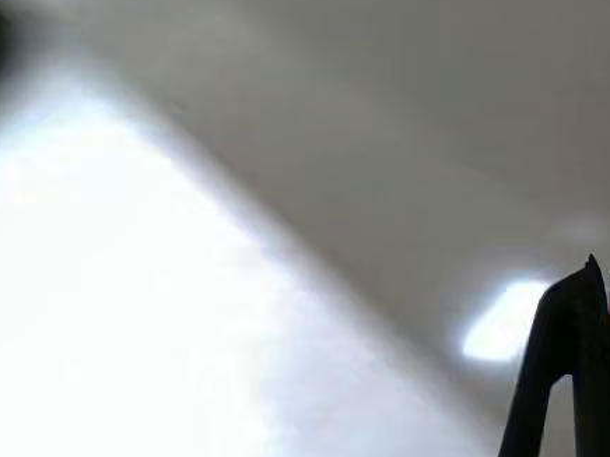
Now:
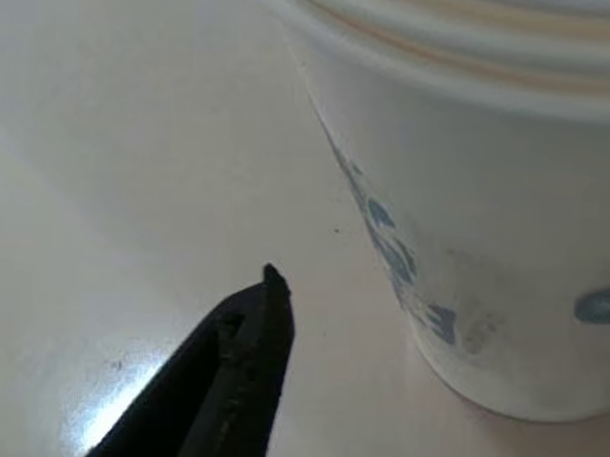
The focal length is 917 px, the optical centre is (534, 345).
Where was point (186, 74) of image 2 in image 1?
out of view
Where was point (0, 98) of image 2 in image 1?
out of view
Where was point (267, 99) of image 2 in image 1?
out of view
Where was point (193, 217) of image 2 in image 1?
out of view
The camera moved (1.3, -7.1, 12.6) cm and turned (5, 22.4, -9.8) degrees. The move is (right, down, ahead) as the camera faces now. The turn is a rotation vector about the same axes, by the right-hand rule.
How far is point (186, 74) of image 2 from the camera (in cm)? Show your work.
In image 1: out of view, so can't triangulate
Depth ≈ 21.3 cm
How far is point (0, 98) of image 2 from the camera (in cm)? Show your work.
In image 1: out of view, so can't triangulate
Depth ≈ 21.0 cm
